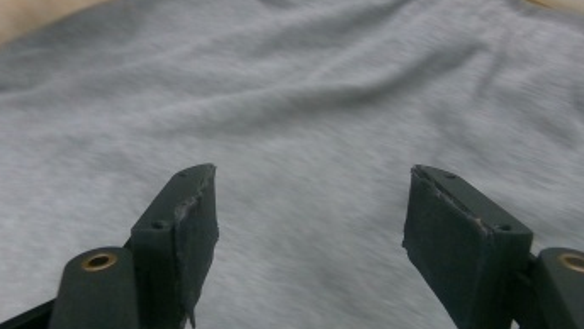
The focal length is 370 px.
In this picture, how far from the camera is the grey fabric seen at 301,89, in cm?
About 21.6 cm from the camera.

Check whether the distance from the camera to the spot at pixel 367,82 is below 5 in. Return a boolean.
false

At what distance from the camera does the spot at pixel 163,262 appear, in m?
The spot at pixel 163,262 sits about 0.065 m away.

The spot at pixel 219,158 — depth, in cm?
It's roughly 19.5 cm from the lens.

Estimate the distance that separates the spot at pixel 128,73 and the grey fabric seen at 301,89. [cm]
The distance is about 11.3 cm.

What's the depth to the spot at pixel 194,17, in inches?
It's 10.1 in away.

